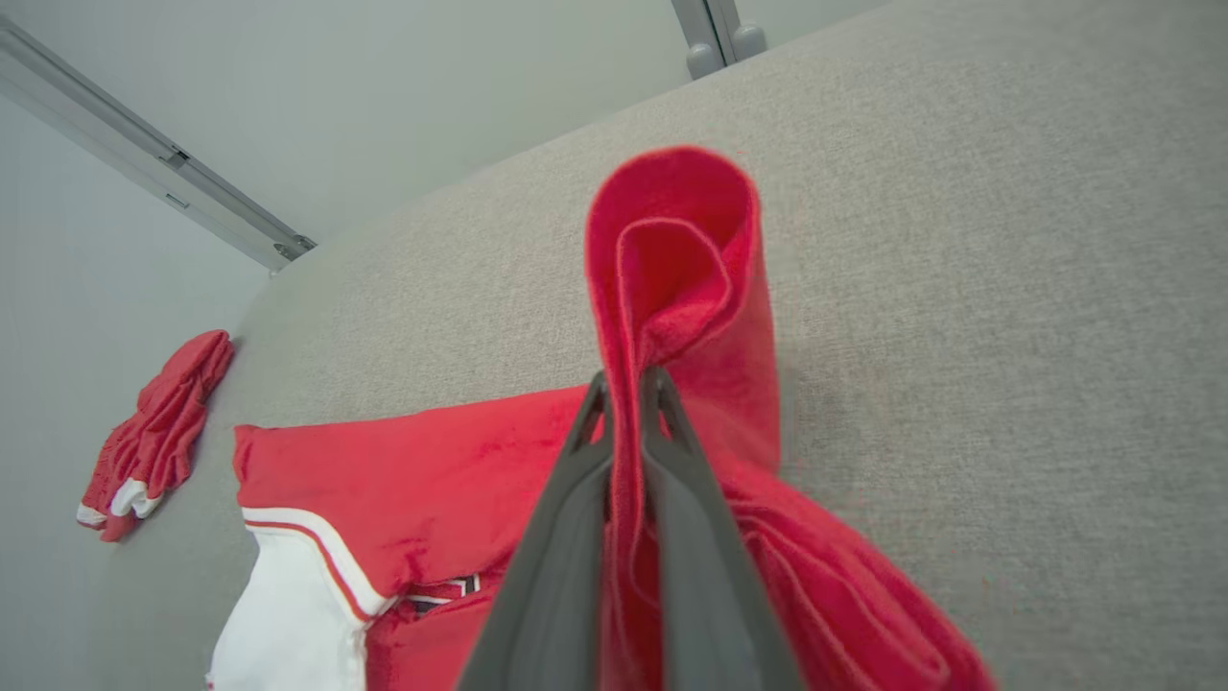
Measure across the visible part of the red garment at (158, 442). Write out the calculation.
Physical span ~ 24.2 cm
Edge pixels: (97, 529), (229, 342)
Span in the image = sqrt((229 - 97)**2 + (529 - 342)**2) = 229 px
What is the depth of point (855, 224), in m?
0.218
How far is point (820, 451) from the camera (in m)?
0.177
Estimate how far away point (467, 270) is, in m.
0.358
